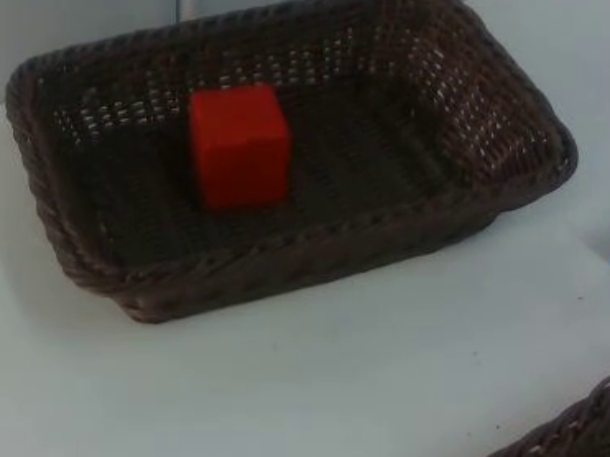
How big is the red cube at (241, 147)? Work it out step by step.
Physical size ≈ 6.8 cm
Edge pixels: (235, 88), (248, 206)
Size in the image = √((248 - 235)² + (206 - 88)²) = 119 px
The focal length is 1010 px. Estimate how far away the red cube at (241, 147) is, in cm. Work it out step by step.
Distance = focal length · physical size / size in the image = 1010 · 6.8 / 119 = 57.7 cm
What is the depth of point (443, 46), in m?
0.64
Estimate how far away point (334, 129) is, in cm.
64.4
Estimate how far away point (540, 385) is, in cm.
54.6
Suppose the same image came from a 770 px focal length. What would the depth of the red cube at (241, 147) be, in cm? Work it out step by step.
Distance = focal length · physical size / size in the image = 770 · 6.8 / 119 = 44.0 cm
